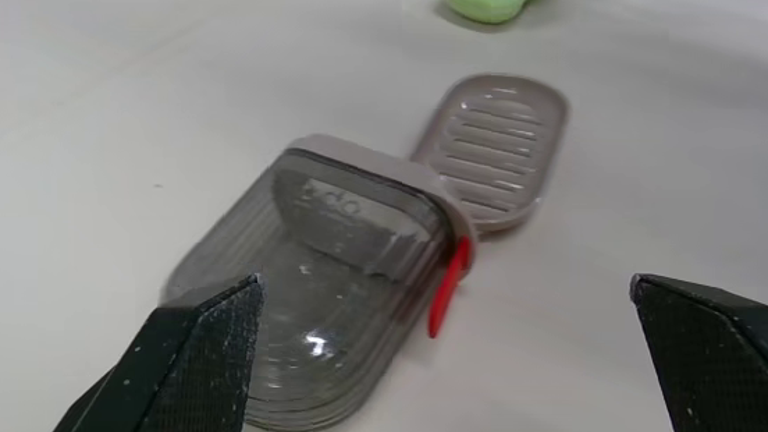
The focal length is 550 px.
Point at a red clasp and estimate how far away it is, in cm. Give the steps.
Location: (445, 301)
Opposite edges: (427, 334), (469, 240)
Size in pixels = sqrt((469 - 427)^2 + (334 - 240)^2) = 103 px
True size: about 3.3 cm
Depth = focal length * true size / size in pixels = 550 * 3.3 / 103 = 17.6 cm
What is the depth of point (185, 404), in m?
0.07
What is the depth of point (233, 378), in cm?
8.5
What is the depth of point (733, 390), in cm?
7.2
